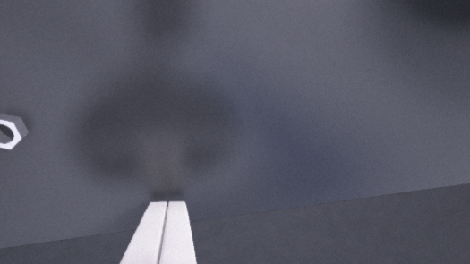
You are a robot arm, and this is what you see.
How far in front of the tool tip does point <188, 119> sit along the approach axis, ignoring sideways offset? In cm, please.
0.5 cm.
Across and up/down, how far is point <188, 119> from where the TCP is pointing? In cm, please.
Right 0.8 cm / up 3.4 cm.
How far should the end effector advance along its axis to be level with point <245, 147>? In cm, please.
0.7 cm.
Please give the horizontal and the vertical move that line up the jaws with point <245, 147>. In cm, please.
Right 3.0 cm / up 2.2 cm.
